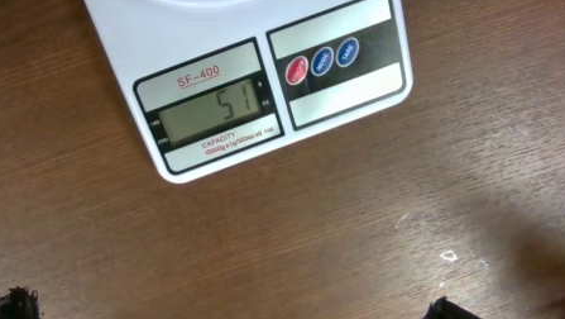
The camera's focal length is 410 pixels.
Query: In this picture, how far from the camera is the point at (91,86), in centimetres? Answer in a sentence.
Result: That's 22.2cm.
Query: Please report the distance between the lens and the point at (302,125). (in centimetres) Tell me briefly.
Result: Estimated at 23.4cm.
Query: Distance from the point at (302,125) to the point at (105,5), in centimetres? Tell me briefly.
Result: Close to 11.9cm.
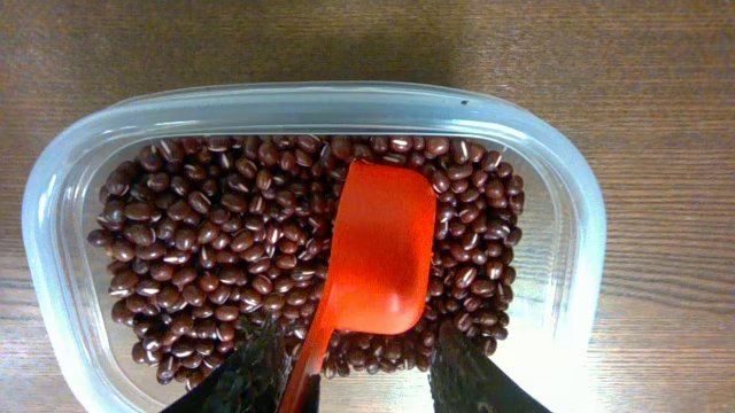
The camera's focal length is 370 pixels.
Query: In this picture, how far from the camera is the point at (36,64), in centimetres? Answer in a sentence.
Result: That's 16.0cm.
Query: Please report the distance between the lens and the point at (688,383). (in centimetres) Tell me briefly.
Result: Estimated at 20.3cm.
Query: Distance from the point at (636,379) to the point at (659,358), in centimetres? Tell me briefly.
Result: Close to 1.6cm.
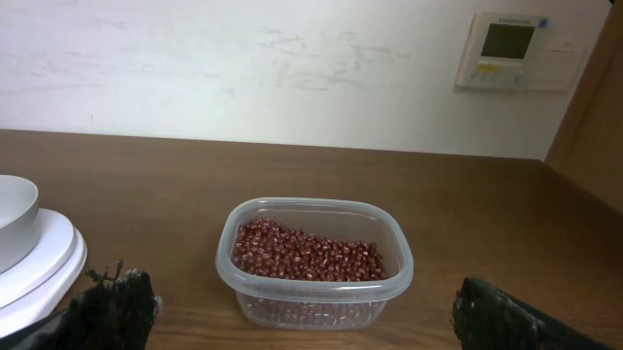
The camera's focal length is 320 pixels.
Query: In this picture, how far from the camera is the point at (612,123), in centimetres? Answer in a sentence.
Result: That's 53.8cm.
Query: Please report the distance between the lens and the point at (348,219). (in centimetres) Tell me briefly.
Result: Estimated at 32.9cm.
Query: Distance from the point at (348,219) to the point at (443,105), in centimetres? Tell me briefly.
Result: Close to 40.2cm.
